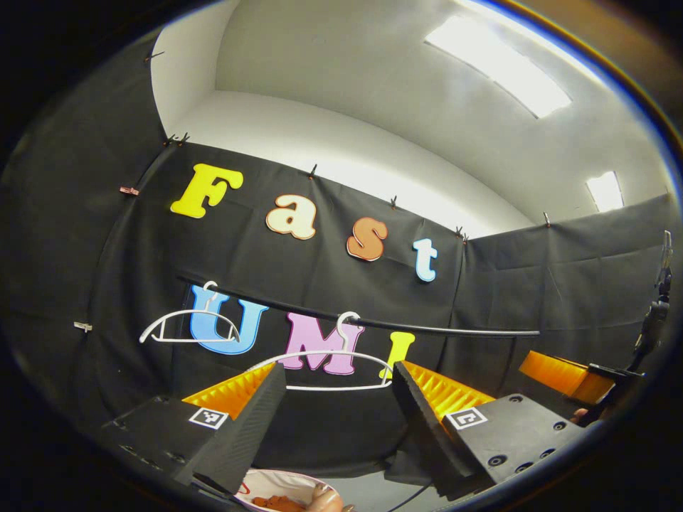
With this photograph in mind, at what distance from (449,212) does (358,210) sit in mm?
1134

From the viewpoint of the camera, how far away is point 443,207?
1856mm

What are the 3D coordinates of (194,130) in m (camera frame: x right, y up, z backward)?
(-1.242, 1.220, -1.346)

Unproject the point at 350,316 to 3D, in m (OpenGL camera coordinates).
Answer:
(0.017, -0.134, -0.426)

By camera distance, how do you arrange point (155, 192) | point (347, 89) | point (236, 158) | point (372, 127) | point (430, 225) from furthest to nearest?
1. point (372, 127)
2. point (347, 89)
3. point (430, 225)
4. point (236, 158)
5. point (155, 192)

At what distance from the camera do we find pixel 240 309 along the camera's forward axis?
2.662 feet

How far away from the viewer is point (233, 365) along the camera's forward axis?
0.749 m

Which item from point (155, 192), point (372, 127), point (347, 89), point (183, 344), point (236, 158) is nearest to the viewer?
point (183, 344)

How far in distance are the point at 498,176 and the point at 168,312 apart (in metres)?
3.121

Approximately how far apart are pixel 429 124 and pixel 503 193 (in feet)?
4.512

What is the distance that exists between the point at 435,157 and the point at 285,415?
267.9cm

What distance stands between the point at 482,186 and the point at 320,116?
1.982 metres

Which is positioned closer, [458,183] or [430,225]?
[430,225]

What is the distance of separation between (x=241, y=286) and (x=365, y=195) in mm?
847

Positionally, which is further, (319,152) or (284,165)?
(319,152)

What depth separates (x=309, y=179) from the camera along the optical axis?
3.786 feet

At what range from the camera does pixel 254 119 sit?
1593 millimetres

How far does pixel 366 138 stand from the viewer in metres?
1.926

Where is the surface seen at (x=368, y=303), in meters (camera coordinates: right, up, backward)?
(0.123, -0.246, -1.018)

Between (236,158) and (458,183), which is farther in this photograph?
(458,183)

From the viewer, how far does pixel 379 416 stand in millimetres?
832

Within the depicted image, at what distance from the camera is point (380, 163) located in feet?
6.030

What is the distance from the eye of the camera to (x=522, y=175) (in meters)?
1.805
